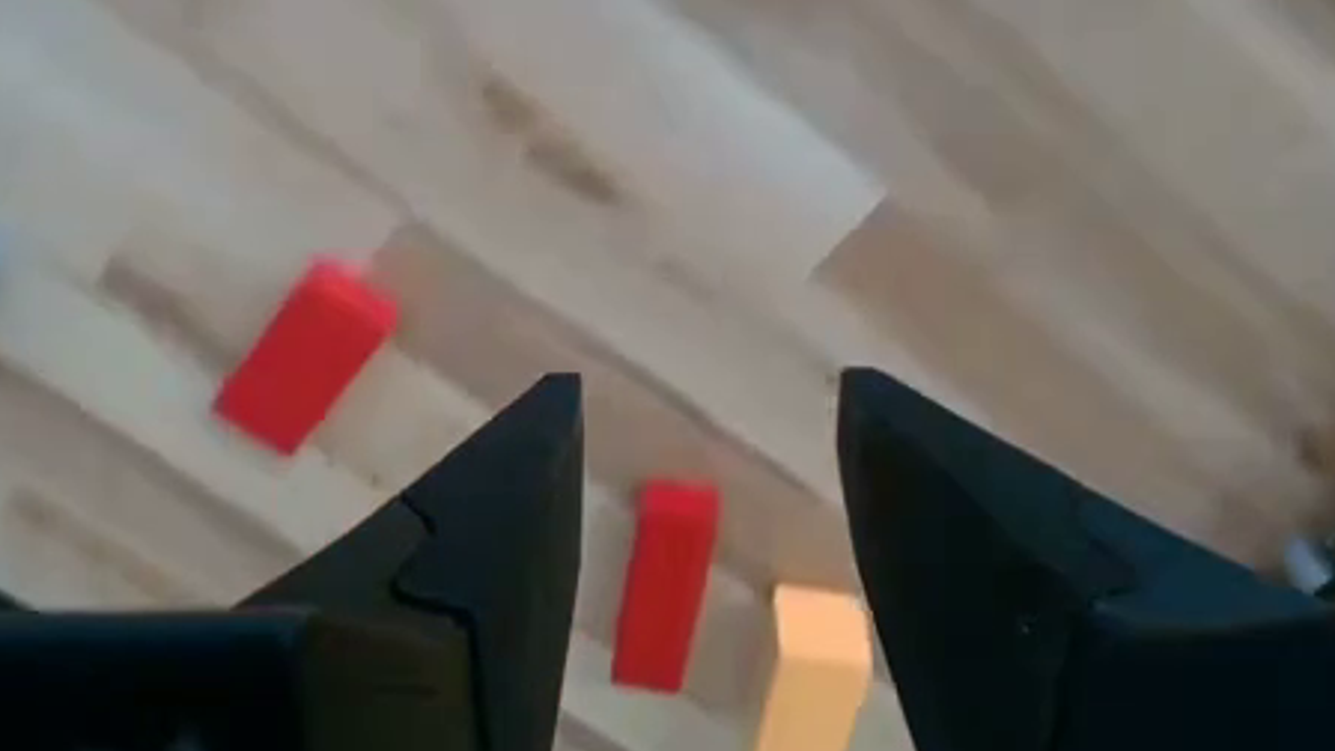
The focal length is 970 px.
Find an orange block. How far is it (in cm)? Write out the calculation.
Location: (826, 657)
Edges: (773, 681), (864, 693)
Size in the image = √((864 - 773)² + (693 - 681)²) = 92 px
Real size ≈ 2.9 cm
Depth = focal length × real size / size in the image = 970 × 2.9 / 92 = 30.6 cm
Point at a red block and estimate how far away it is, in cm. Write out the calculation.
Location: (335, 320)
Edges: (267, 328), (343, 385)
Size in the image = √((343 - 267)² + (385 - 328)²) = 95 px
Real size ≈ 2.8 cm
Depth = focal length × real size / size in the image = 970 × 2.8 / 95 = 28.6 cm
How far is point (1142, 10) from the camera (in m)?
0.251
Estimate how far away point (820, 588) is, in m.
0.328
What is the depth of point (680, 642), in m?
0.327
